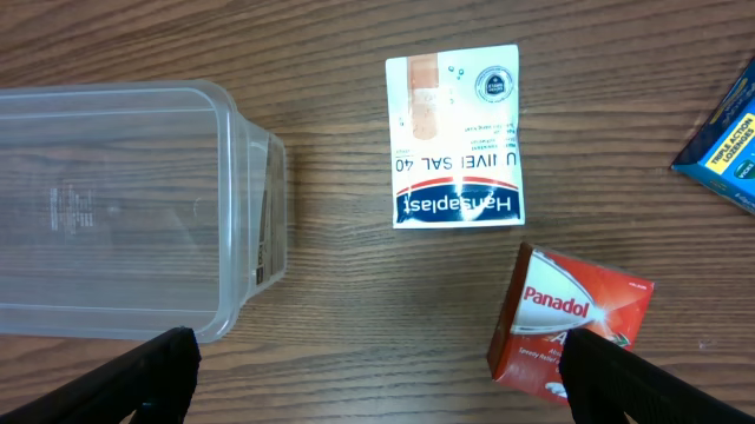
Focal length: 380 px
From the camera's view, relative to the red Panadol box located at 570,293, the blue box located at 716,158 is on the right.
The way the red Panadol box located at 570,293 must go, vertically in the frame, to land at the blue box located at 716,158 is up.
